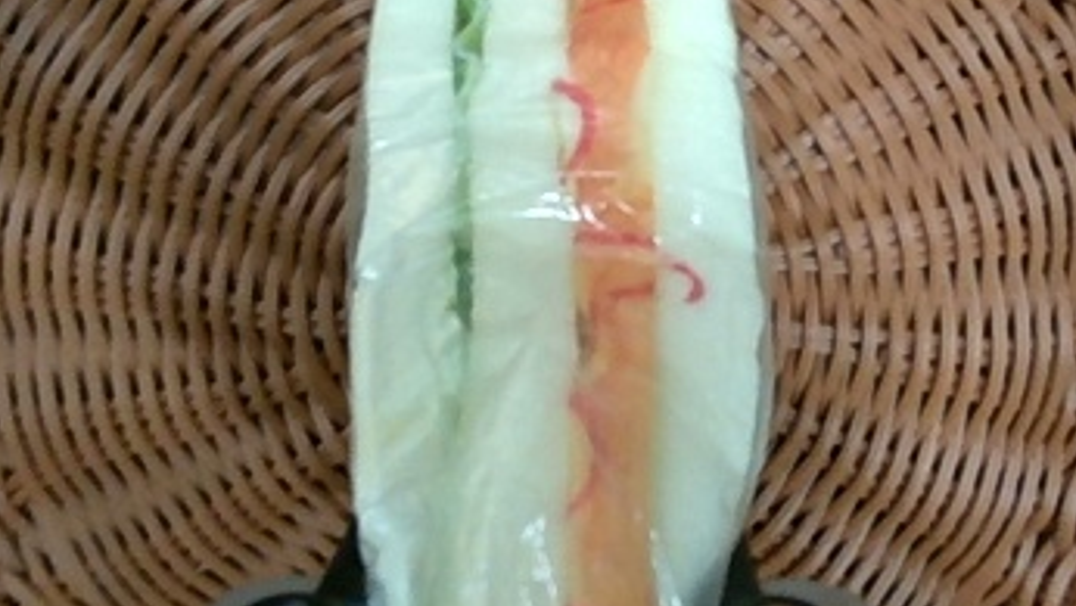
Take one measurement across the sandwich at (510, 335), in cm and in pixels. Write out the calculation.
Real size ≈ 5.0 cm
Edges: (349, 335), (766, 335)
Size in pixels = 766 − 349 = 417 px
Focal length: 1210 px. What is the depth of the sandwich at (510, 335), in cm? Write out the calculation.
Depth = focal length × real size / size in pixels = 1210 × 5.0 / 417 = 14.5 cm
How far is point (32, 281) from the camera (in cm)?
22.0
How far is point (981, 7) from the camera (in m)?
0.217
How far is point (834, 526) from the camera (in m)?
0.227
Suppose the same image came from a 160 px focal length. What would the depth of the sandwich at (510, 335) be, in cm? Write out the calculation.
Depth = focal length × real size / size in pixels = 160 × 5.0 / 417 = 1.9 cm
